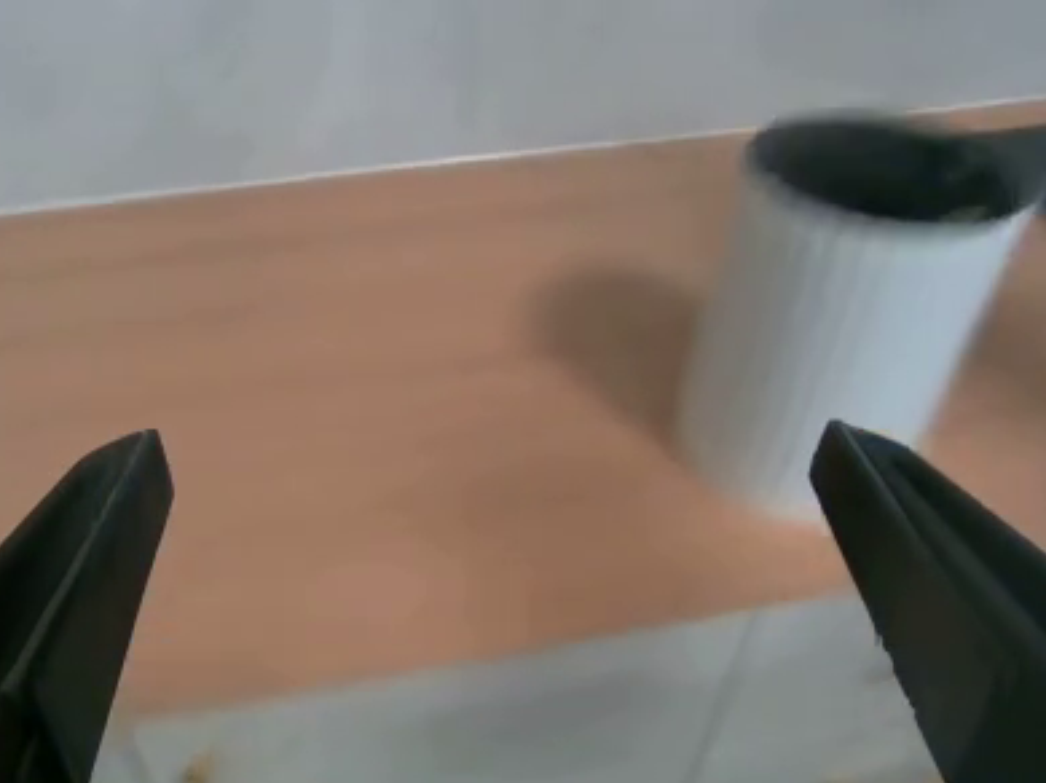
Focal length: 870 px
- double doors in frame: no
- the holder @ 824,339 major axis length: 22.9 cm
